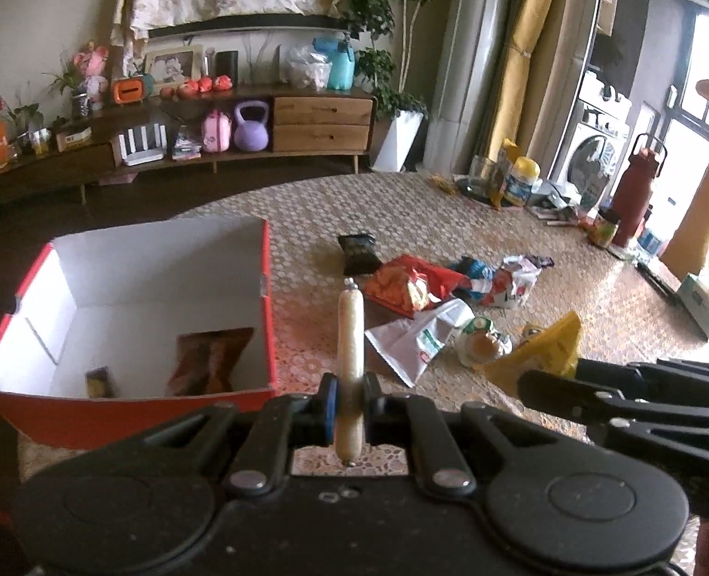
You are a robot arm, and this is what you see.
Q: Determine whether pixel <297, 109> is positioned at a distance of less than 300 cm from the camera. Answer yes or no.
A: yes
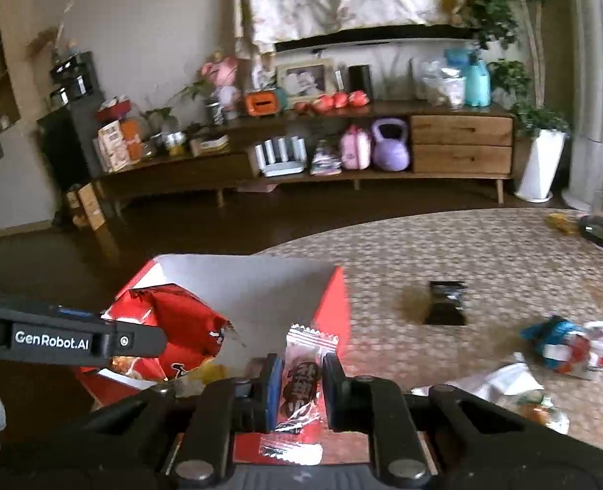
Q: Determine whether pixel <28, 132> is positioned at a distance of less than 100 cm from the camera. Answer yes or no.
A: no
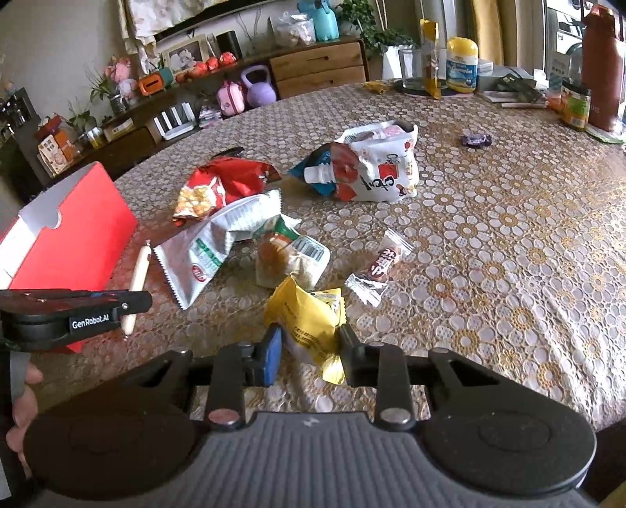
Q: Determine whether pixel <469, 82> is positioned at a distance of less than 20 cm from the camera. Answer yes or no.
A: no
